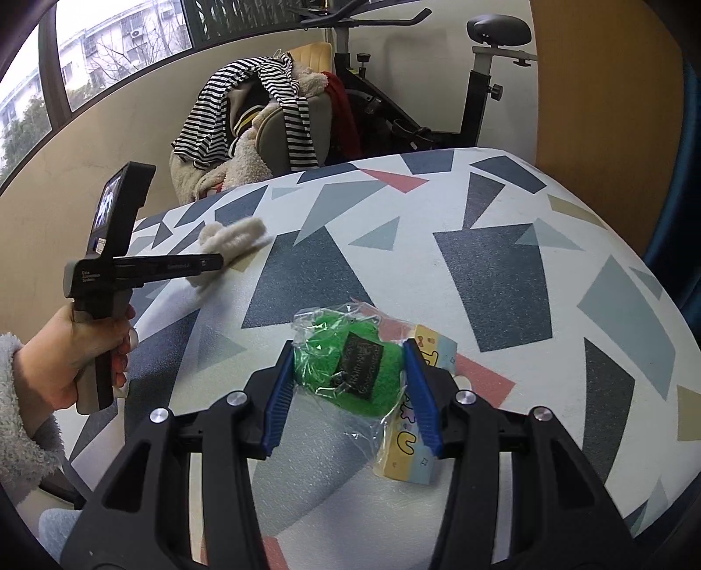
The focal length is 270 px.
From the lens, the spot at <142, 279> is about 159 millimeters away.
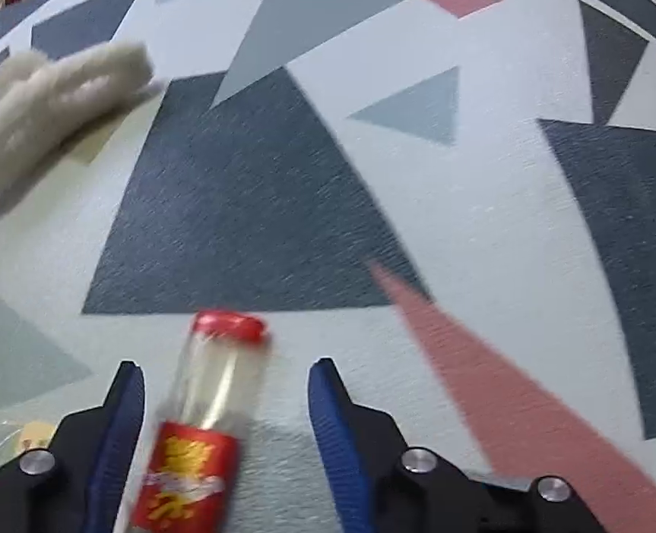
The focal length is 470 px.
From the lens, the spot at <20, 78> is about 184 millimeters away.
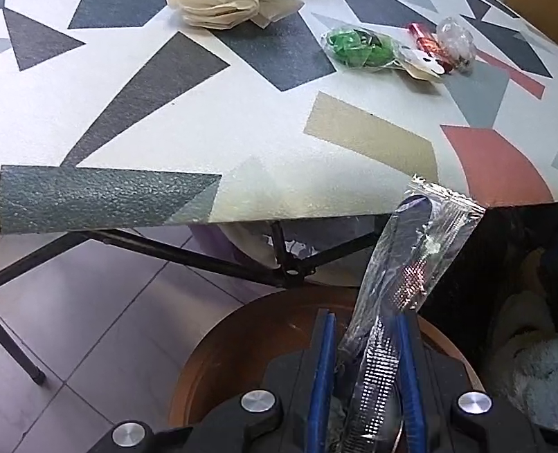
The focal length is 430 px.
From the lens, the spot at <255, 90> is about 263 millimeters away.
